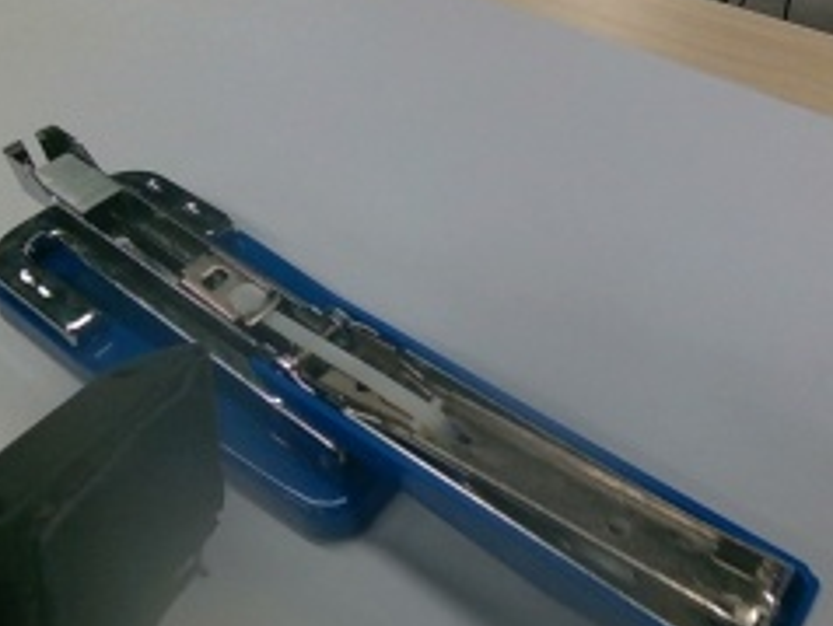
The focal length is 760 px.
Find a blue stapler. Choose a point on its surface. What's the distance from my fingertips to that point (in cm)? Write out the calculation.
Where the fingertips would meet: pixel (549, 368), depth ≈ 11.2 cm
Blue stapler: pixel (362, 421), depth ≈ 14.8 cm
Forward = object depth - fingertip depth = 14.8 - 11.2 = 3.6 cm
Right of the fingertips ≈ -3.3 cm
Down from the fingertips ≈ 1.2 cm
Total distance = √(forward² + right² + down²) = √(3.6² + (-3.3)² + 1.2²) = 5.0 cm
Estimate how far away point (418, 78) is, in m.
0.287
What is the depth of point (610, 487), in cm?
13.5
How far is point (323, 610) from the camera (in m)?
0.156
